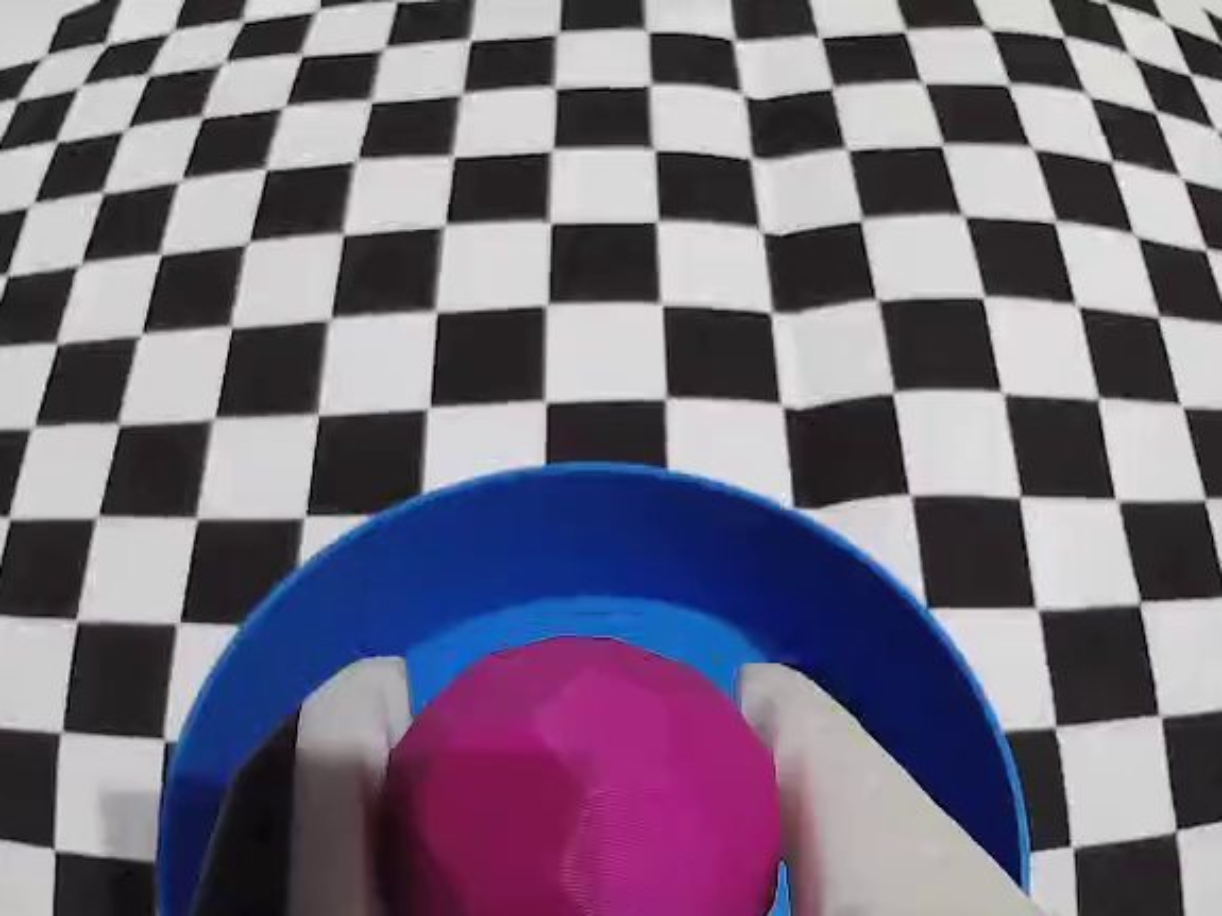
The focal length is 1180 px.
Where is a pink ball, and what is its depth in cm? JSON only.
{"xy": [581, 795], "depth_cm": 8.1}
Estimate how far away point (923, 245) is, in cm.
21.1
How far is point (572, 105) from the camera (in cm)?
23.4
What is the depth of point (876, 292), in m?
0.207
